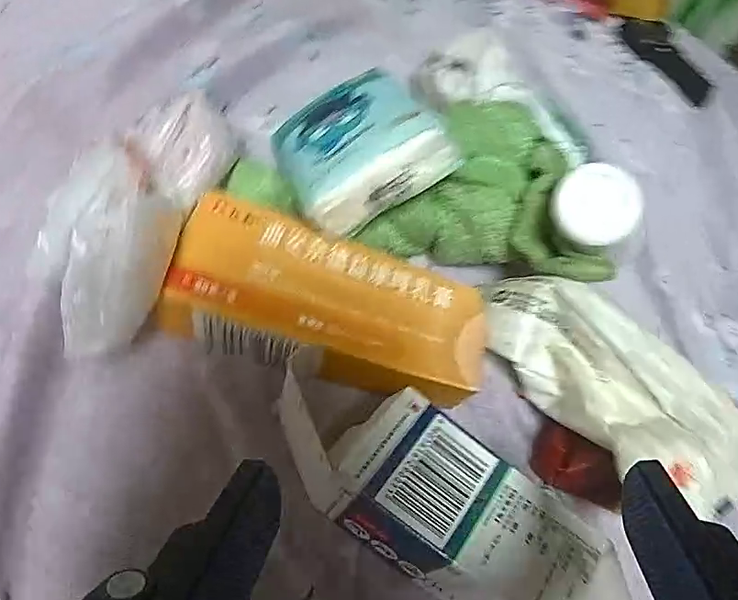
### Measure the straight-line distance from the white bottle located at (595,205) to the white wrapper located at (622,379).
About 6.0 cm

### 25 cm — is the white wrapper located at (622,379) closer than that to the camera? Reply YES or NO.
YES

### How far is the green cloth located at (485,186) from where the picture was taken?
About 20.0 cm

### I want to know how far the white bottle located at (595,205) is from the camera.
About 17.9 cm

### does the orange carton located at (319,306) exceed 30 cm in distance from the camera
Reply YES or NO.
NO

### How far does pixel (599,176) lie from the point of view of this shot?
About 17.9 cm

